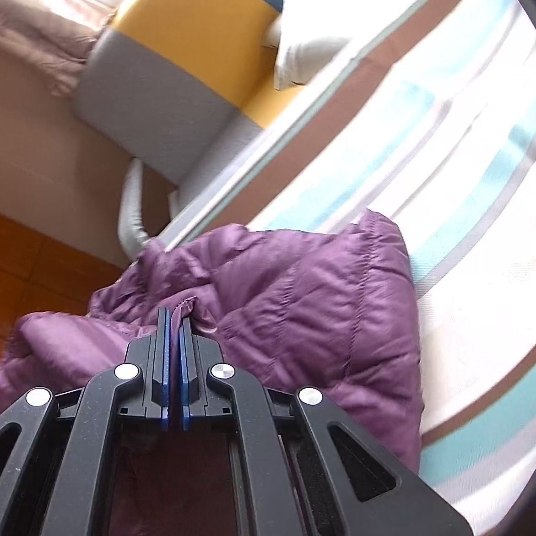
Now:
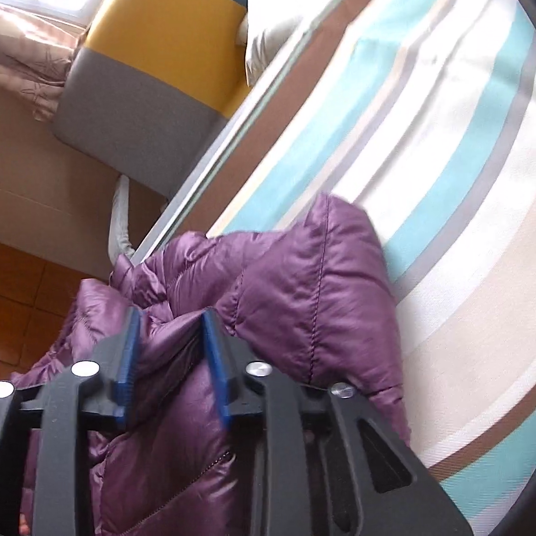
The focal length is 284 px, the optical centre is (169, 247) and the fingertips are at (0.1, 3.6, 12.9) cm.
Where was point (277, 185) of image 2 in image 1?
[320, 193]
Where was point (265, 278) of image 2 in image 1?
[323, 267]
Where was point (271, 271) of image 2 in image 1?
[328, 261]
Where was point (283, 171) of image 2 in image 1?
[326, 182]
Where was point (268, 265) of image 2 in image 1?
[326, 257]
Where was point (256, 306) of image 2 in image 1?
[313, 287]
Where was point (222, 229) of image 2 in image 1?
[265, 224]
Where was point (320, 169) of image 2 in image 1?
[360, 186]
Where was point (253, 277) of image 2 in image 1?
[311, 265]
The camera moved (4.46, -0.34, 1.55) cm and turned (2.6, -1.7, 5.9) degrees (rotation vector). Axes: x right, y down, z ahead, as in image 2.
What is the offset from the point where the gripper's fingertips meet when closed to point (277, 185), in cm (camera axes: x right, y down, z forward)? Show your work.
Same point in image 1: (320, 193)
Lens distortion: too large to triangulate
Estimated depth ~ 18.0 cm
Right of the camera ~ 7.4 cm
Down from the camera ~ -4.2 cm
From the fingertips = (right, down, depth) - fingertips = (7.4, -4.2, 18.0) - (0.1, 3.6, 12.9) = (7.3, -7.8, 5.1) cm
Between the fingers? no
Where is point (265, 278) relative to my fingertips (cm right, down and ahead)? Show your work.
Same point in image 1: (323, 267)
Lens distortion: too large to triangulate
Estimated depth ~ 11.1 cm
Right of the camera ~ 3.9 cm
Down from the camera ~ 1.3 cm
From the fingertips = (right, down, depth) - fingertips = (3.9, 1.3, 11.1) - (0.1, 3.6, 12.9) = (3.8, -2.3, -1.8) cm
Between the fingers? no
